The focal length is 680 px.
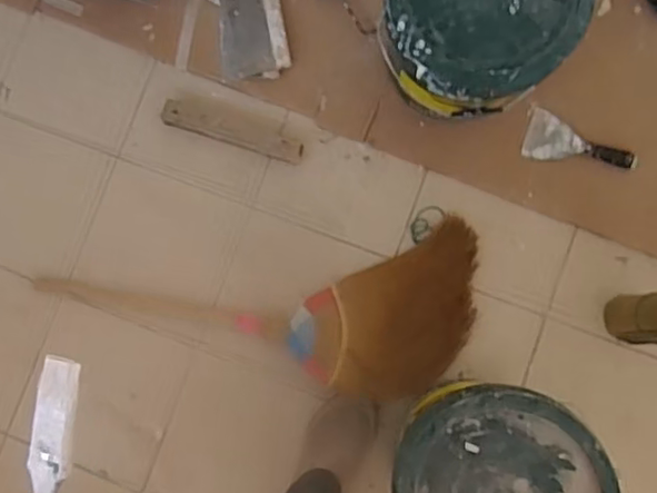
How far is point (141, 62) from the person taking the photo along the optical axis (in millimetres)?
1451

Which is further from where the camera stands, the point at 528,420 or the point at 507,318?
the point at 507,318

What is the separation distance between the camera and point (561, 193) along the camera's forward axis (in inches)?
56.35

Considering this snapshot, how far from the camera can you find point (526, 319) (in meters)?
1.407

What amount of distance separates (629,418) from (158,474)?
941 mm

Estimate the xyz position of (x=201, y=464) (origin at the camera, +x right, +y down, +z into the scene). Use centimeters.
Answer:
(-26.2, 44.7, 140.7)

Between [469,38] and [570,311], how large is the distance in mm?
626

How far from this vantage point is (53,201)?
1.429 meters

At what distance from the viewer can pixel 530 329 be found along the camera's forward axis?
1409mm

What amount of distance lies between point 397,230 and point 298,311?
10.38 inches

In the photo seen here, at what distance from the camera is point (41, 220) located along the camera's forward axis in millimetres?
1430

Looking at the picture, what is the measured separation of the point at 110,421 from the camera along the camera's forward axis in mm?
1406

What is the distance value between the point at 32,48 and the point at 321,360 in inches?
36.97

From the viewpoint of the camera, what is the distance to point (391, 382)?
1.368 meters

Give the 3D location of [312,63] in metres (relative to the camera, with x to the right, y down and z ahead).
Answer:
(-0.033, -0.388, 1.428)

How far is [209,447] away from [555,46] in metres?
0.995

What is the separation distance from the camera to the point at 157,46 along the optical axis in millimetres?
1434

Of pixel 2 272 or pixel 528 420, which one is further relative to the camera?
pixel 2 272

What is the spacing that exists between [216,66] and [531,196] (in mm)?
717

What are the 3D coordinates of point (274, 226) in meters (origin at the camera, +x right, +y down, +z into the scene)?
(-0.115, -0.042, 1.418)
